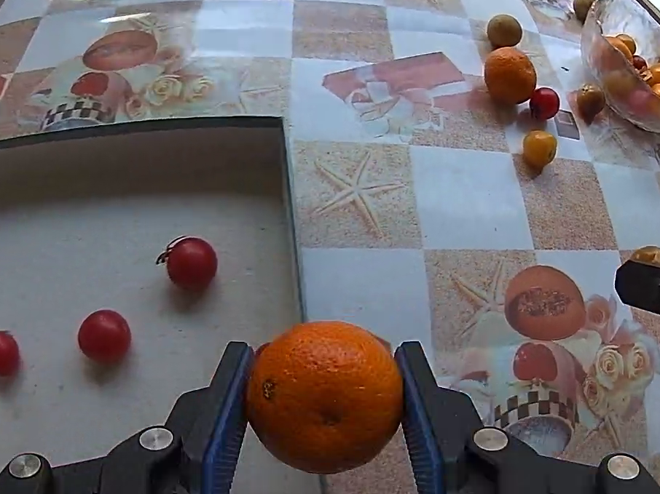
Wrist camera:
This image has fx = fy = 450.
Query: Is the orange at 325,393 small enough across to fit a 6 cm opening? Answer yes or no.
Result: Yes
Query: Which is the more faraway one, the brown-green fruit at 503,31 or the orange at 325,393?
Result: The brown-green fruit, I'd say.
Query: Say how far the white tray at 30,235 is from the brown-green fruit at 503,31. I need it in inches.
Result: Best guess: 12.8 in.
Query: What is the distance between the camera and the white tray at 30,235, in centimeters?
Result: That's 19.6 cm.
